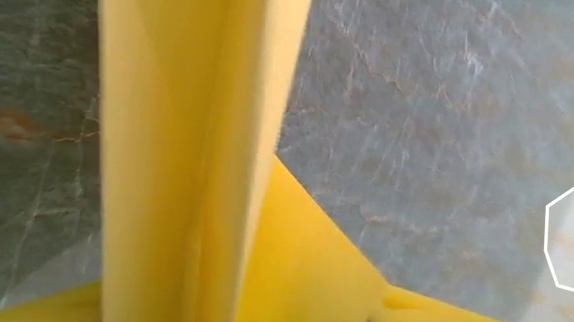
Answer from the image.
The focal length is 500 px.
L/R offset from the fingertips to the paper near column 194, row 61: left by 0.3 inches
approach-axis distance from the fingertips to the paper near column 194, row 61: 0.5 inches
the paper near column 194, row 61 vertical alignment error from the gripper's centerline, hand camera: up by 1.7 inches
